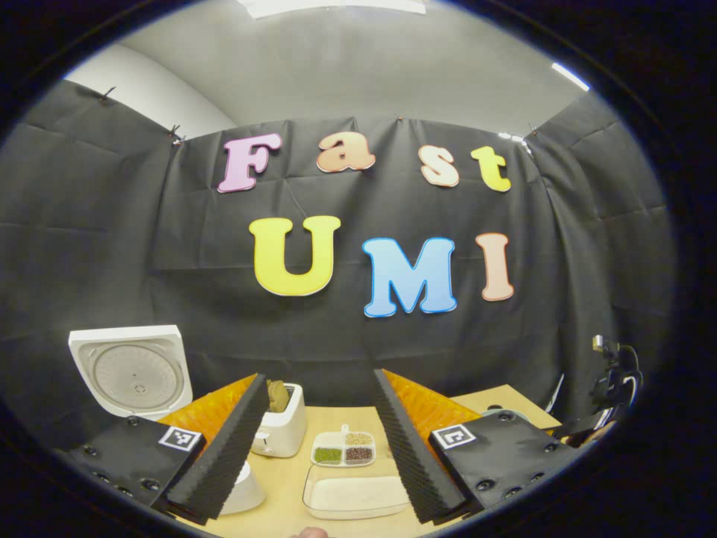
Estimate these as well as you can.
Input: Distance of the spot at (364, 261) from the lens? [meters]
Output: It's about 0.878 m away.
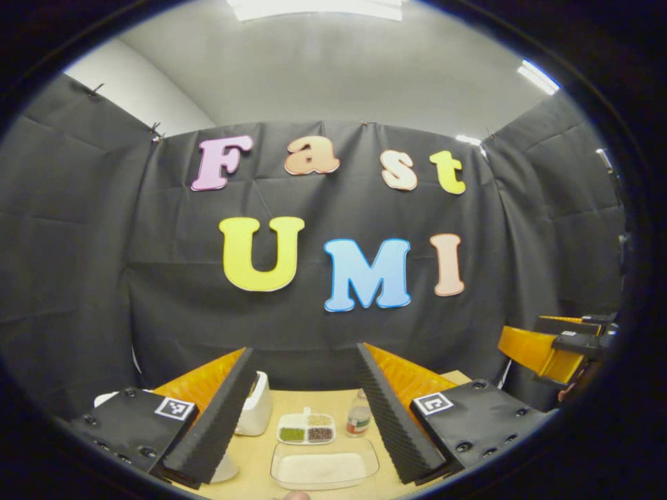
Input: Distance of the spot at (414, 294) from the lens? [meters]
Output: It's about 0.764 m away.
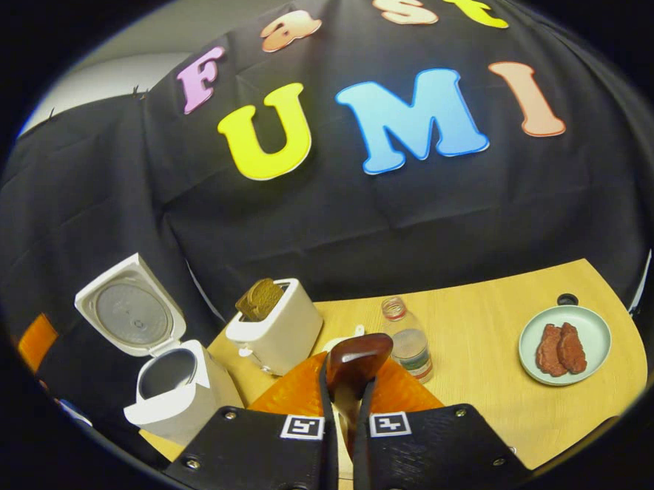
Input: Distance of the spot at (218, 120) from the lens? [meters]
Output: It's about 0.649 m away.
